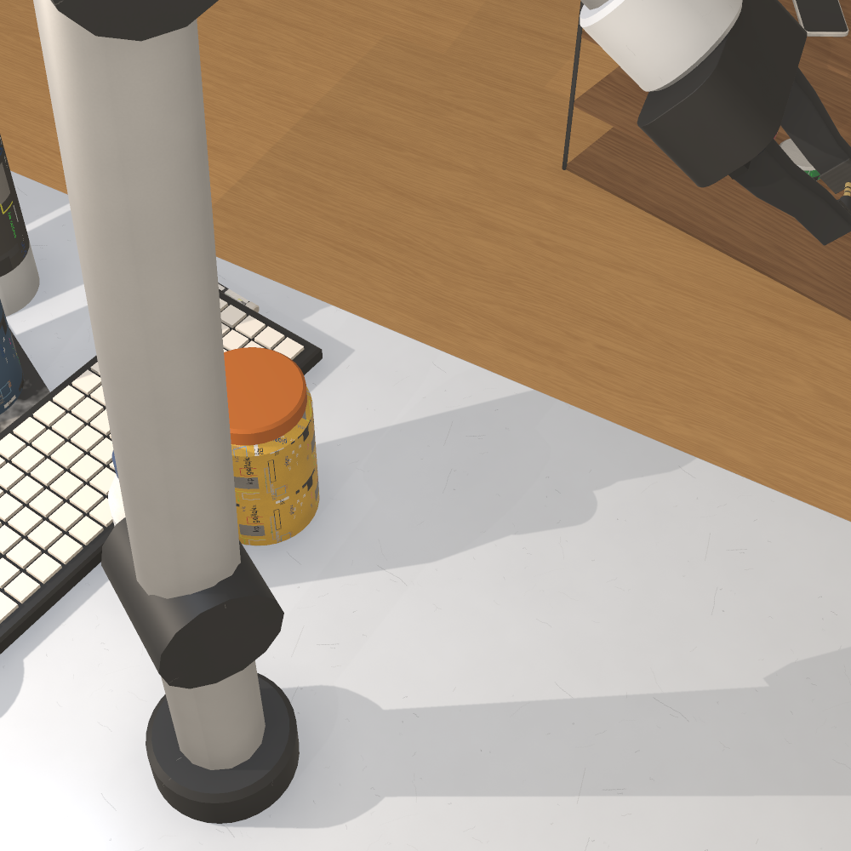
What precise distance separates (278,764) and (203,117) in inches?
17.30

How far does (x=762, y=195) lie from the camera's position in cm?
74.6

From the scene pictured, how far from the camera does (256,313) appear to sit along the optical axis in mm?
1065

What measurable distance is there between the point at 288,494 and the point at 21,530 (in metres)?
0.183

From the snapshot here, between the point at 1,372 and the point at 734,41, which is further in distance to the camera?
the point at 1,372

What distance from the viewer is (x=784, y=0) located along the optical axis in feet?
7.063

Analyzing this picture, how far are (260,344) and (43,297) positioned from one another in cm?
18.8

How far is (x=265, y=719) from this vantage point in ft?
2.693

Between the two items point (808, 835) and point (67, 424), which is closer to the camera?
point (808, 835)

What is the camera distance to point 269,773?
799mm

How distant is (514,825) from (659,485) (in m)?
0.277

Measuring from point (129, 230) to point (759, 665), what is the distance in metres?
0.554

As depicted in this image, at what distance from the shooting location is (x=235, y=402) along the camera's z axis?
2.841ft

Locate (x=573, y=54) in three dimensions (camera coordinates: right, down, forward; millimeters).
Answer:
(295, -740, 2782)

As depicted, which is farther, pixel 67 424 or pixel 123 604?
pixel 67 424

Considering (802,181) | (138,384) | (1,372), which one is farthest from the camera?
(1,372)

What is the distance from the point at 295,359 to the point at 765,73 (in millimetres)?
437

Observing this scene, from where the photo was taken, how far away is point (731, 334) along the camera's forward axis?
2.285 m

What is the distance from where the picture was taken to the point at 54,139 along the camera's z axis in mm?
2590

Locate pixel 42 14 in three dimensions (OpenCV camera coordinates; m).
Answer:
(-0.121, -0.130, 0.441)

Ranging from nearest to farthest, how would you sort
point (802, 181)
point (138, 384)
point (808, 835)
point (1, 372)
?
point (138, 384), point (802, 181), point (808, 835), point (1, 372)

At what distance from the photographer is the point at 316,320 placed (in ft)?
3.551

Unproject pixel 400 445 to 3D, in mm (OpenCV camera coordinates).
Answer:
(-18, 14, 1002)
